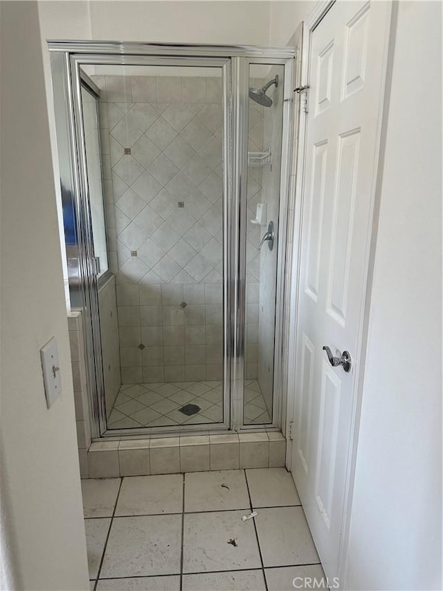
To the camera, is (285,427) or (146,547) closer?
(146,547)

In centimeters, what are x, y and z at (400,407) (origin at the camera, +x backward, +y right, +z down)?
(-93, 43, 27)

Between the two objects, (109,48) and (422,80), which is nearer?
(422,80)

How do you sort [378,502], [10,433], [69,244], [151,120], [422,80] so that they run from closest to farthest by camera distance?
[10,433]
[422,80]
[378,502]
[69,244]
[151,120]

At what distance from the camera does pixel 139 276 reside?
2.48 m

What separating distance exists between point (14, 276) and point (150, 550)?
1.51 meters

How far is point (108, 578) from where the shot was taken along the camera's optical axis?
1.49 m

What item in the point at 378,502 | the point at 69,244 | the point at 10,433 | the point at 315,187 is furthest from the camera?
the point at 69,244

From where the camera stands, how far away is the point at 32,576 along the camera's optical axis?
0.60m

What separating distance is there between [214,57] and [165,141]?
0.62 metres

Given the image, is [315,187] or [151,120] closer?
[315,187]

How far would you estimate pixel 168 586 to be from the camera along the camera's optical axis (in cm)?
146

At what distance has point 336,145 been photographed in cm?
131

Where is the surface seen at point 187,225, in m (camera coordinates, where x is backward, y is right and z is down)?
(-2.40, -0.21, -0.43)

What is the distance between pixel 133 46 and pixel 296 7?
29.7 inches

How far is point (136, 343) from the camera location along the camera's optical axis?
2.51 m

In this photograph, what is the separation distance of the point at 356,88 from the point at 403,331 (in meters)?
0.72

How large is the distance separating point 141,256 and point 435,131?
75.7 inches

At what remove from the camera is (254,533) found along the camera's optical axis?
1690 mm

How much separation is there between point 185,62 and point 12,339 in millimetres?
1700

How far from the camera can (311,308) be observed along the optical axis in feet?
5.32

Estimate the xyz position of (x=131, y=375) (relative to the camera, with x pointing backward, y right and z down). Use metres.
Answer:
(-2.51, -0.58, 0.51)

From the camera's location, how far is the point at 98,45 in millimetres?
1683
